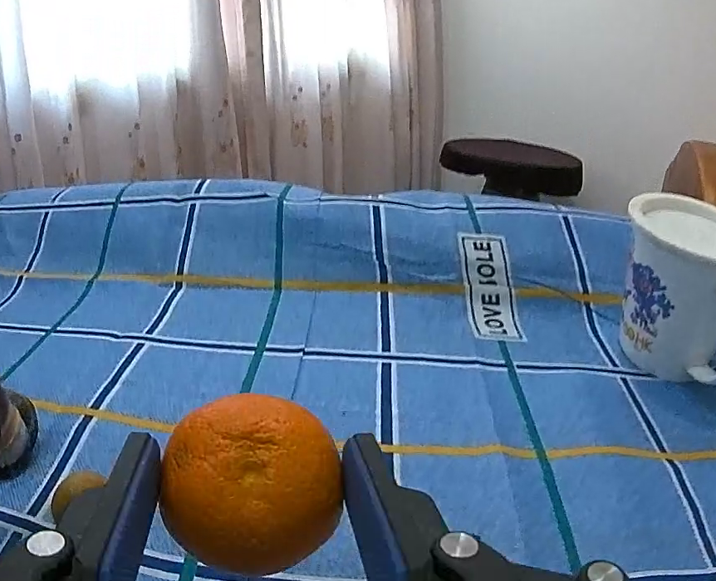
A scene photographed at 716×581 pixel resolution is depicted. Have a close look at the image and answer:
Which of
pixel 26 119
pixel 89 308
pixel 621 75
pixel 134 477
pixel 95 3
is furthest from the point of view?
pixel 621 75

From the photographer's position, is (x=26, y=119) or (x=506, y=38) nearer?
(x=26, y=119)

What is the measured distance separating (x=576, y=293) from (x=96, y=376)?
1.093 feet

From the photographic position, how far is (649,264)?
0.901 ft

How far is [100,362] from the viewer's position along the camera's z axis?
0.923 feet

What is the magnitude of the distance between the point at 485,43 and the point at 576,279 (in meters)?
2.269

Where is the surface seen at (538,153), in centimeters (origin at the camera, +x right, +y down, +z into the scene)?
(78.3, -57.3, 201.7)

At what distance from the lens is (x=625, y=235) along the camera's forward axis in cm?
38.0

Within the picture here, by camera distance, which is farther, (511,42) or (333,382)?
(511,42)

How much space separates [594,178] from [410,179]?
2.926 feet

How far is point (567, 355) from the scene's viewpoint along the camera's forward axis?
0.313 meters

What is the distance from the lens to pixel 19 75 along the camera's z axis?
34.74 inches

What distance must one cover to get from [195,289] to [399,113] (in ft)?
6.446

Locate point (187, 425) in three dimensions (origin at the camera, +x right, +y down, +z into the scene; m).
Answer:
(-0.040, 0.032, 0.113)

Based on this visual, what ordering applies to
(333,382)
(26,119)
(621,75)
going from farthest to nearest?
(621,75) > (26,119) > (333,382)

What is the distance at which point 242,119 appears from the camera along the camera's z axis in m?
1.455

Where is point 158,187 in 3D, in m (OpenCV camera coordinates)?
(-0.177, -0.095, 0.429)

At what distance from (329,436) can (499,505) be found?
0.118 metres

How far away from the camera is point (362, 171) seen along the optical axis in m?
2.095

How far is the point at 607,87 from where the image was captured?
2002mm

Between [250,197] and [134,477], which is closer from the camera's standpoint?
[134,477]

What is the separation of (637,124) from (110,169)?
2.135 m

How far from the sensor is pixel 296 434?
0.368ft
